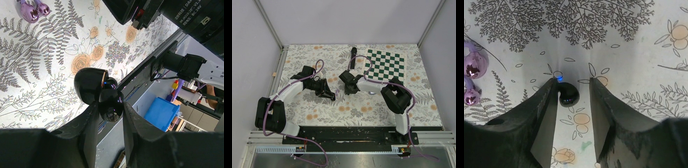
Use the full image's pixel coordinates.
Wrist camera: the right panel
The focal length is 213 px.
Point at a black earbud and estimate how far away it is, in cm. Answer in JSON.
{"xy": [568, 93], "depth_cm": 15.7}
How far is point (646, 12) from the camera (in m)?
0.131
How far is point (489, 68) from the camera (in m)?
0.161
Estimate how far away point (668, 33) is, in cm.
13.4
